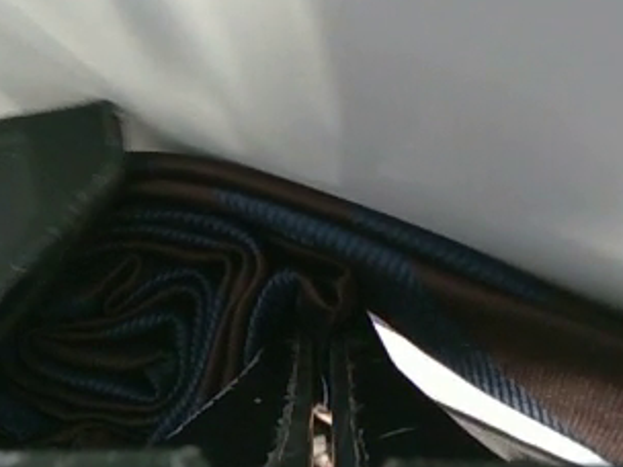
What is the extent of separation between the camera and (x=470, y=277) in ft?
0.340

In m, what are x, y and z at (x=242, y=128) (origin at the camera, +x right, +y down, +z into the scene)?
(-0.009, -0.014, 0.106)

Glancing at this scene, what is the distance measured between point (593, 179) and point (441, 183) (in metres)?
0.021

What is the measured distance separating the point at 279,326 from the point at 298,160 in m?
0.028

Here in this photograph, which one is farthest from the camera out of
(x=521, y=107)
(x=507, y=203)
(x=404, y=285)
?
(x=404, y=285)

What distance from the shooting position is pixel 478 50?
0.201 ft

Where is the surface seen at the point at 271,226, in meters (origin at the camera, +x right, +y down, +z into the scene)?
(-0.006, -0.001, 0.117)

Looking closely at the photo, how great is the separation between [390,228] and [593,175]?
40 mm

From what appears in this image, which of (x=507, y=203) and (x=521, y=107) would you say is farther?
(x=507, y=203)

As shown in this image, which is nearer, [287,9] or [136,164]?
[287,9]

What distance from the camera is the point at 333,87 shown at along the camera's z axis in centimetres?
8.1

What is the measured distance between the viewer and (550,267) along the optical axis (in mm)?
98

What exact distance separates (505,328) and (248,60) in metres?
0.048

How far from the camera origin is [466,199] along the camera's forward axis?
0.299ft

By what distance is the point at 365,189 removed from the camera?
104 millimetres

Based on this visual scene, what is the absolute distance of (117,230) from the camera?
0.131 m

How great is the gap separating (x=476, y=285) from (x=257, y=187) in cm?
3.5

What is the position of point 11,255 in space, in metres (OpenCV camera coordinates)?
(-0.039, 0.003, 0.105)

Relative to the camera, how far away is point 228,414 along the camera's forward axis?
91 mm

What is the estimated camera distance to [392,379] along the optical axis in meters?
0.101

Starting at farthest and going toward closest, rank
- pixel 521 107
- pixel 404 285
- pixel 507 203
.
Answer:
1. pixel 404 285
2. pixel 507 203
3. pixel 521 107

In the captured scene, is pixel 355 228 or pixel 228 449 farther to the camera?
pixel 355 228

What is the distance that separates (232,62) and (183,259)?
4.6 centimetres
